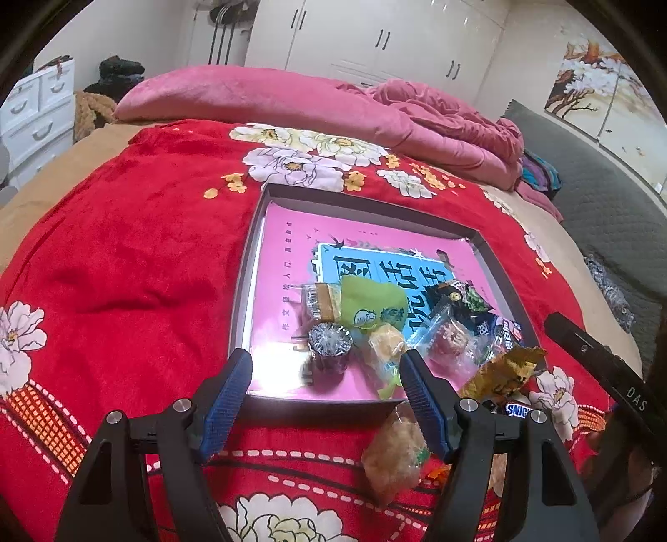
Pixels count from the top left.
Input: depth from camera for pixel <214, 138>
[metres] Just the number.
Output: 0.353
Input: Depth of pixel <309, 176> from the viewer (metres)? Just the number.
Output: 0.338
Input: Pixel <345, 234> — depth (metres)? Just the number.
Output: 0.281
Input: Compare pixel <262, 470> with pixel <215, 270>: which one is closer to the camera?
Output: pixel <262, 470>
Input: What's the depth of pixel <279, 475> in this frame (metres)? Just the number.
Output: 0.118
